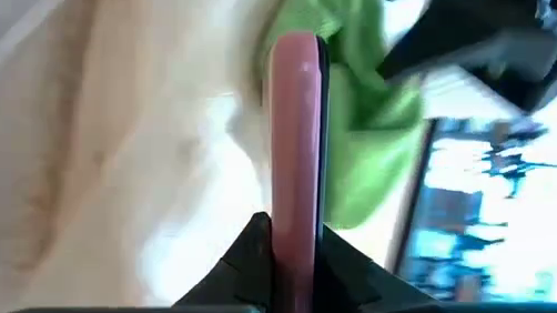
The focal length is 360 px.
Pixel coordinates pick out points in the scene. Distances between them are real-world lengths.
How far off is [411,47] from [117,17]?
0.421 ft

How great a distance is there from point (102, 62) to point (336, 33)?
0.511 feet

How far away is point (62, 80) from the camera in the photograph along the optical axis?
119 mm

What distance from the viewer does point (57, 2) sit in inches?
4.53

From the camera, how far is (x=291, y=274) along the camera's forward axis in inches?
2.96

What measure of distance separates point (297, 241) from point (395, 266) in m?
0.542

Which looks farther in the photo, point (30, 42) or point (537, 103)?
point (537, 103)

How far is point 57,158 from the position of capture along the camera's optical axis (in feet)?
0.392

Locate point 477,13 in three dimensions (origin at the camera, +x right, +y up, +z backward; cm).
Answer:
(9.6, 6.8, -18.1)

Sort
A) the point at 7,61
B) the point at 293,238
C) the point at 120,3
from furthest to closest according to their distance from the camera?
1. the point at 120,3
2. the point at 7,61
3. the point at 293,238

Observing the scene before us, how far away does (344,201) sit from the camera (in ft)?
0.840

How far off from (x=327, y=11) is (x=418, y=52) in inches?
3.21

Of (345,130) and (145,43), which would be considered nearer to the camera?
(145,43)

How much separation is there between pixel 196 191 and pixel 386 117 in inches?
5.42

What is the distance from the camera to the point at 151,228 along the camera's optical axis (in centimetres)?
15.8

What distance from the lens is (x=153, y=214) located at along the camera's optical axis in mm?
158

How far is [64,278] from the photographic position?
0.412ft

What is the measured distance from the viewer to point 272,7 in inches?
8.62

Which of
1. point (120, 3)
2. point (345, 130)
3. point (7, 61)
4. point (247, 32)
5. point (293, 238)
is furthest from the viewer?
point (345, 130)

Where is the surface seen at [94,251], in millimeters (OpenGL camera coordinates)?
(-72, -37, -135)

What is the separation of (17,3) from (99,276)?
100mm

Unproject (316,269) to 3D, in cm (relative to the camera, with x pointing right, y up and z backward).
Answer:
(0.8, -2.3, -7.4)

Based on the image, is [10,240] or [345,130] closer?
[10,240]
